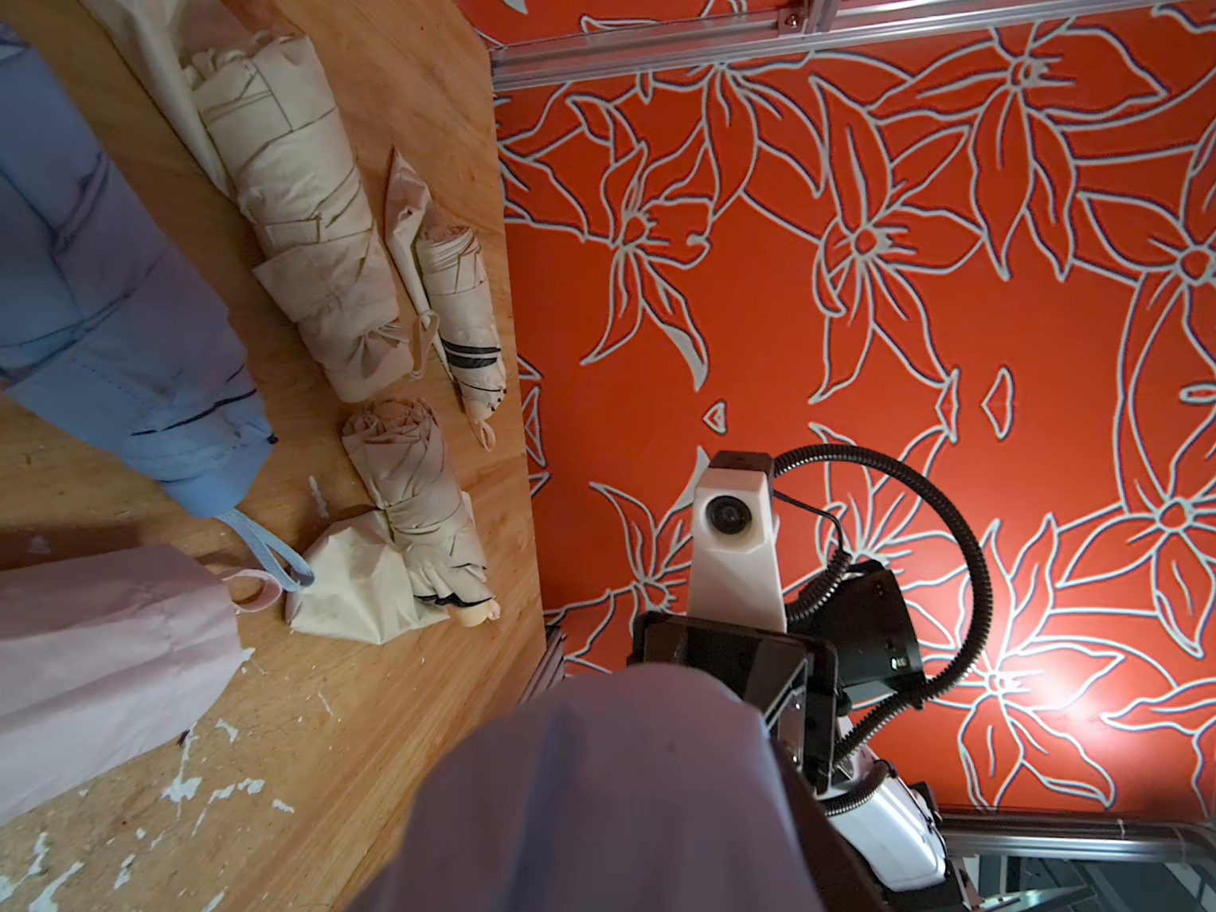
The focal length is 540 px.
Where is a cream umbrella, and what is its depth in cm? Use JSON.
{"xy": [394, 443], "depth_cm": 33.3}
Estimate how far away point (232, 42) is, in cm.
24.9
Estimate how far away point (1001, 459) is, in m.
0.708
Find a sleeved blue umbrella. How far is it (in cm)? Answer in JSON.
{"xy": [28, 280], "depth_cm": 15.8}
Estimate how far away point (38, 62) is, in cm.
15.6
